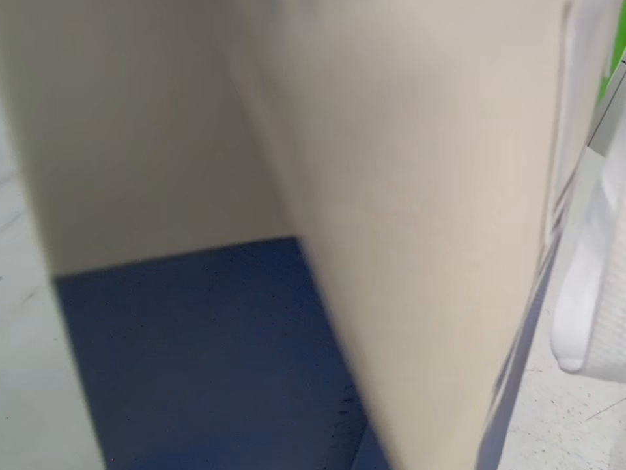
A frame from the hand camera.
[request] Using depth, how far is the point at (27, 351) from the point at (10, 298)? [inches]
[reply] 1.5 inches
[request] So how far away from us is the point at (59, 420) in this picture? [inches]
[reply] 9.9 inches
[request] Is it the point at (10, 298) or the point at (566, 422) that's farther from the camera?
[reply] The point at (10, 298)
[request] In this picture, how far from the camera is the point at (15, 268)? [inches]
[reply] 12.5 inches
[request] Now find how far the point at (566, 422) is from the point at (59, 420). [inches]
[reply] 11.2 inches
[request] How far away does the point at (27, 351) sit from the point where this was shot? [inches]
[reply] 11.0 inches
